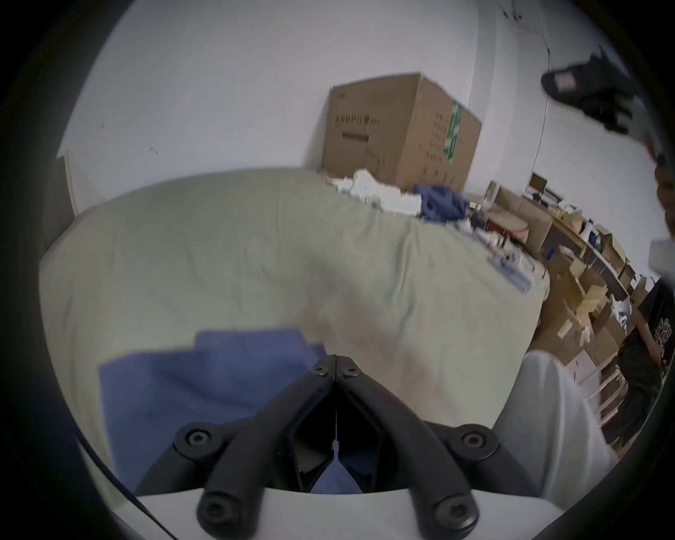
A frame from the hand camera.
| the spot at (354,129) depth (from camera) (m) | 0.750 |
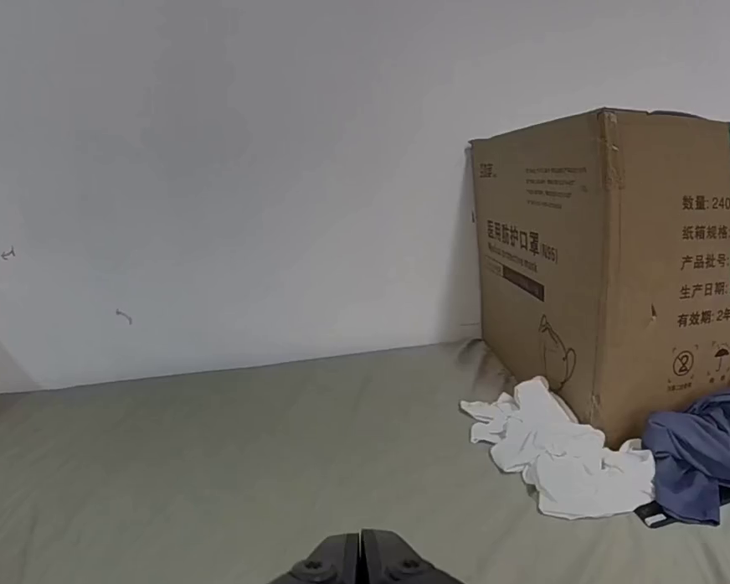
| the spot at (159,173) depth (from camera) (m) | 1.065 |
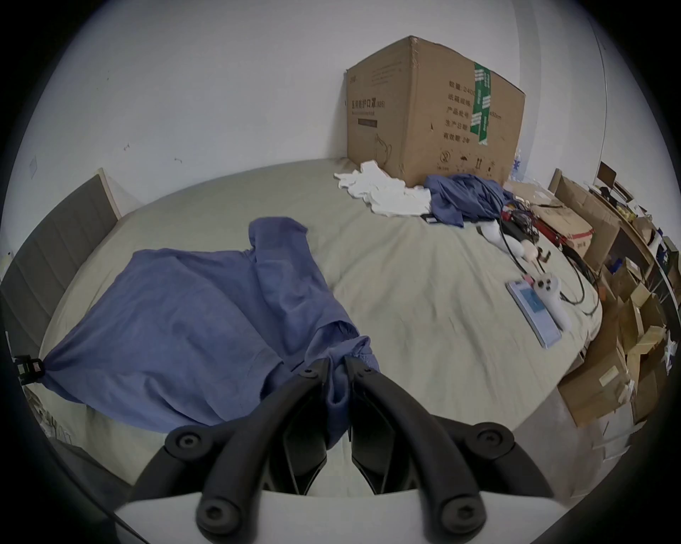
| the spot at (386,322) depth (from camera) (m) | 0.259 |
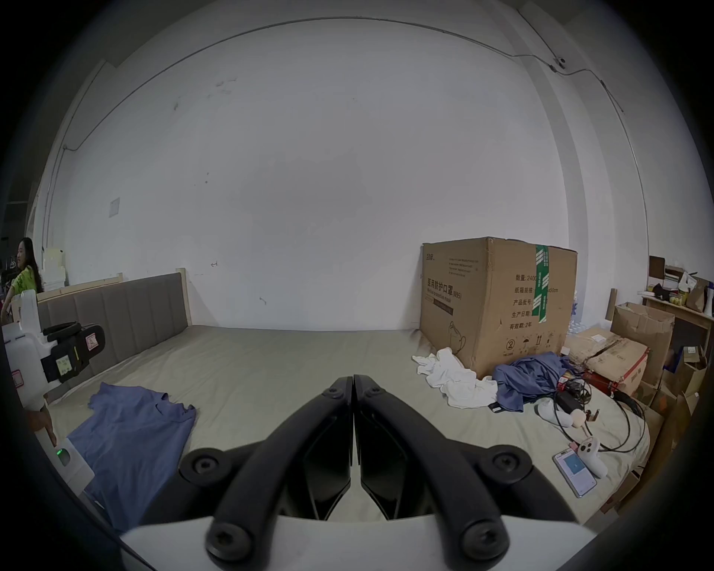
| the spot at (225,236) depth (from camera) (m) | 1.085 |
